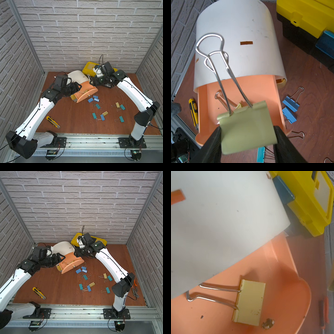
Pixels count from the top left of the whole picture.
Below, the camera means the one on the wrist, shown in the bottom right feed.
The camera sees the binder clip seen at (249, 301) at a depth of 20.2 centimetres.
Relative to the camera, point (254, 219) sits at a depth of 14.4 centimetres.
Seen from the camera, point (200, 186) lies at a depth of 12.1 centimetres.
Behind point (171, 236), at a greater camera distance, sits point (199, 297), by 6.4 centimetres.
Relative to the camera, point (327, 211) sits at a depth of 42.2 centimetres.
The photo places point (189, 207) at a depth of 11.6 centimetres.
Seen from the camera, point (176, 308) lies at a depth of 15.9 centimetres.
